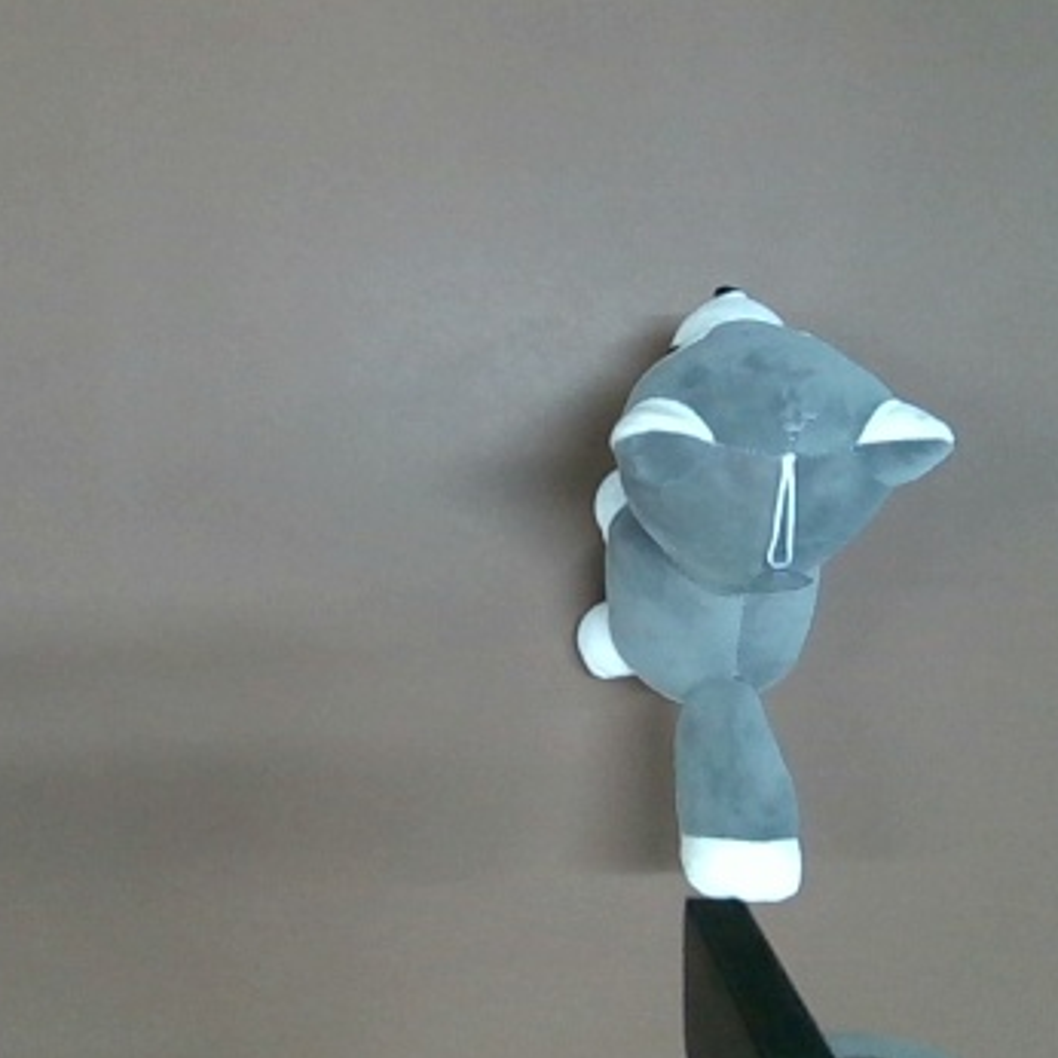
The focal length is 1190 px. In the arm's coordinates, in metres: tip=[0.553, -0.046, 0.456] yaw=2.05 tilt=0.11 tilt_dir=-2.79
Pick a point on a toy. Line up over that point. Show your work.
Toy: pixel (756, 444)
Where the gripper would land: (375, 592)
Gap right in the picture ≈ 0.155 m
Gap up in the picture ≈ 0.071 m
Picture right, in the arm's axes = (cos(yaw), sin(yaw)) = (cos(2.05), sin(2.05)) = (-0.461, 0.887)
Picture up, in the arm's axes = (-sin(yaw), cos(yaw)) = (-0.887, -0.461)
Move = gap right × picture right + gap up × picture up = 0.155 × (-0.461, 0.887) + 0.071 × (-0.887, -0.461) = (-0.134, 0.105) m
Goal = tip + move = (0.553, -0.046) + (-0.134, 0.105) = (0.419, 0.059) m
Length of the move = √((-0.134)² + 0.105²) = 0.170 m
Lined up to begin with (within 0.02 m)? 0.170 ≥ 0.02, so no
